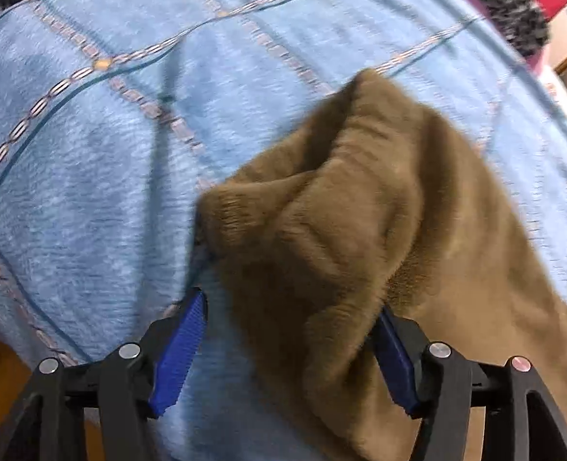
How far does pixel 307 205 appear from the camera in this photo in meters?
0.111

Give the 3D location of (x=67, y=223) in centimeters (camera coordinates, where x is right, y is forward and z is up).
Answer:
(-9.6, 10.7, 0.2)

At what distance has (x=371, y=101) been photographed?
14.7 centimetres

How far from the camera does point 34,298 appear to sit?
10.0 cm

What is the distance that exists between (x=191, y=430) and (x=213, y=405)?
19 mm

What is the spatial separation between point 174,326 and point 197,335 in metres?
0.017

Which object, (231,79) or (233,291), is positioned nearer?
(233,291)

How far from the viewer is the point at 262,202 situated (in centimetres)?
12.3

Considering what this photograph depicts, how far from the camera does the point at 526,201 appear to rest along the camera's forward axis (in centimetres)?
28.4

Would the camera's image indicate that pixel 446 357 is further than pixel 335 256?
No

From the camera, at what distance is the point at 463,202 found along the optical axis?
0.135 metres

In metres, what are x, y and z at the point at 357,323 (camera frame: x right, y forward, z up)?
(0.025, 0.096, -0.032)

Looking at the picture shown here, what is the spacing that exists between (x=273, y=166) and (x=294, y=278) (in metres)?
0.059

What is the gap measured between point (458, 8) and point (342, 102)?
504mm

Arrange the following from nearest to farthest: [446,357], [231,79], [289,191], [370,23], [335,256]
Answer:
[446,357] → [335,256] → [289,191] → [231,79] → [370,23]

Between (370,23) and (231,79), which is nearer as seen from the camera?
(231,79)

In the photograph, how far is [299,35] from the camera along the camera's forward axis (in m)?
0.219

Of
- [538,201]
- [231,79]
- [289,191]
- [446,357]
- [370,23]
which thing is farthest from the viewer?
[538,201]

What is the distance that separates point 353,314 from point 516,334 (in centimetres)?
18.3

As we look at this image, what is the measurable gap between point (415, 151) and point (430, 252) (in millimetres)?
55

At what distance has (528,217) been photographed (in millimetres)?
276

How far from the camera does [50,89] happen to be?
10.9 centimetres

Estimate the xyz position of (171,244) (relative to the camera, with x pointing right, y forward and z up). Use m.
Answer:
(-0.047, 0.118, -0.006)
